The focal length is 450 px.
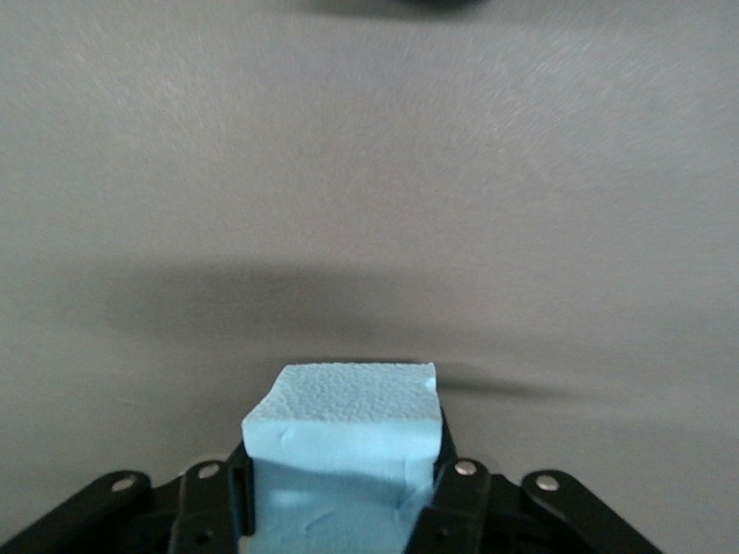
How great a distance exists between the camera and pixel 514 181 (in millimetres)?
178

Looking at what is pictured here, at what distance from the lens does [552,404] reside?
0.192m

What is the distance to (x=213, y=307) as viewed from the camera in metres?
0.197

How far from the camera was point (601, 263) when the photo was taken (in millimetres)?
181

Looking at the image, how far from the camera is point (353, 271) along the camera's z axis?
0.189 meters

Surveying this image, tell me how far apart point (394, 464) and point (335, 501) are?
20mm

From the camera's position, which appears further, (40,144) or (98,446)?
(98,446)

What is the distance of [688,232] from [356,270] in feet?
0.441

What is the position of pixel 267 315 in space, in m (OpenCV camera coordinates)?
(-0.046, 0.016, 0.196)

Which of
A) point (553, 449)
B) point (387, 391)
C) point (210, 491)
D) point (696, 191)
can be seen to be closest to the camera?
point (210, 491)

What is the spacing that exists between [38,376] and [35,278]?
0.048 metres

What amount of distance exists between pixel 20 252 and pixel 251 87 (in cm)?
13.0

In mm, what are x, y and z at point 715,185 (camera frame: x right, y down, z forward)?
(134, -37, 173)

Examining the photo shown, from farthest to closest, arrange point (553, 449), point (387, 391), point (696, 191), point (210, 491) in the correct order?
point (553, 449) > point (696, 191) > point (387, 391) > point (210, 491)

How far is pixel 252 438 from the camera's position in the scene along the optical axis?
126 mm

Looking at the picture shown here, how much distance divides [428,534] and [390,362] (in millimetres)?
110

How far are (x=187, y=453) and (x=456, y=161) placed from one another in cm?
18.0

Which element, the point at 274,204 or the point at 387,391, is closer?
the point at 387,391

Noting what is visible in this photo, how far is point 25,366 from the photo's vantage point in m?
0.210

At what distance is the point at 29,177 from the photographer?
7.63 inches

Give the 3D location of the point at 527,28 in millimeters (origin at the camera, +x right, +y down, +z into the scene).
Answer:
(59, -95, 169)

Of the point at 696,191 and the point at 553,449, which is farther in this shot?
the point at 553,449

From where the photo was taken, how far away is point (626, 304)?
183 millimetres
